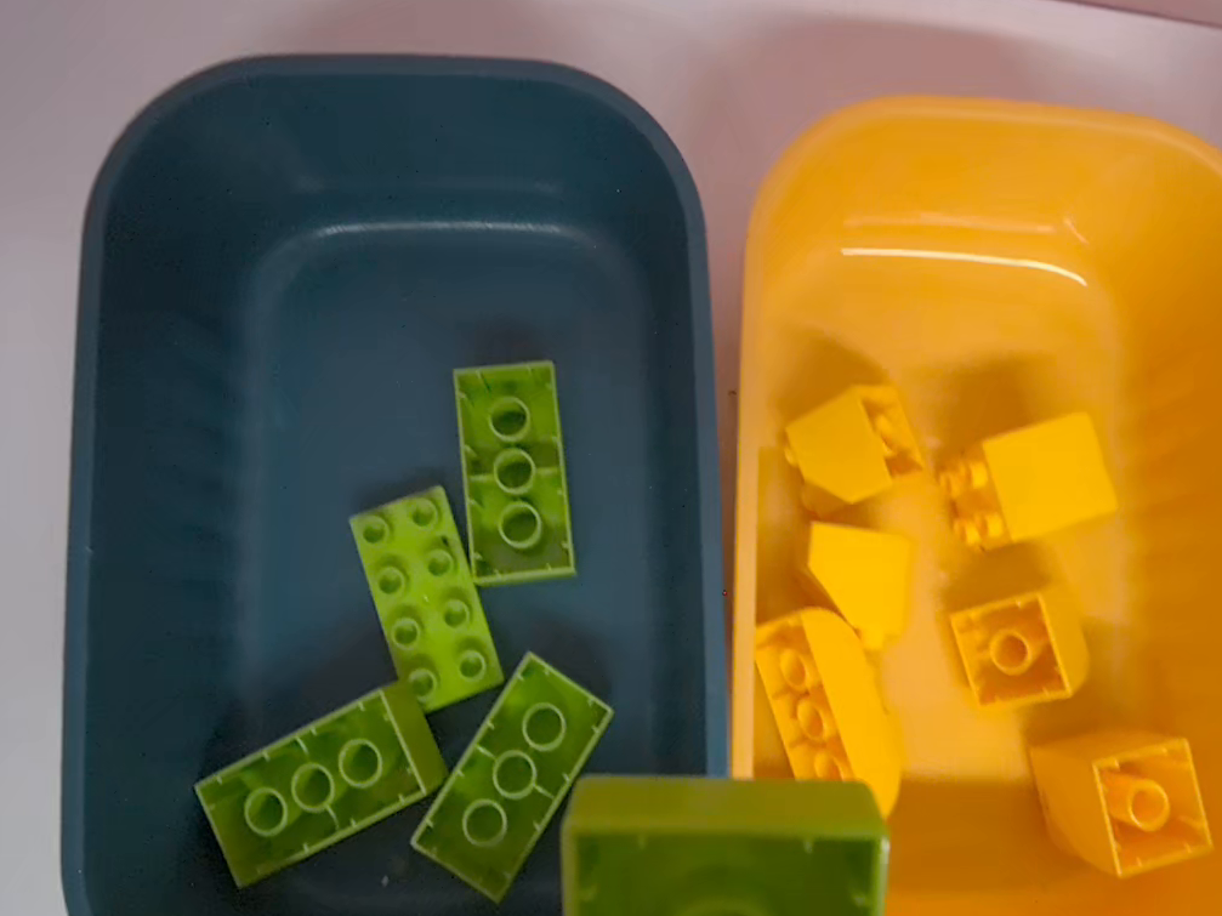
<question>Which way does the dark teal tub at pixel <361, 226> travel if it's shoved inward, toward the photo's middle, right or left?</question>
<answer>Right</answer>
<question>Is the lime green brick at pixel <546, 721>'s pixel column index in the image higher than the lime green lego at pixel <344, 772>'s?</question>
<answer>Yes</answer>
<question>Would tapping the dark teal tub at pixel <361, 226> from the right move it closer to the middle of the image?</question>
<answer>No</answer>
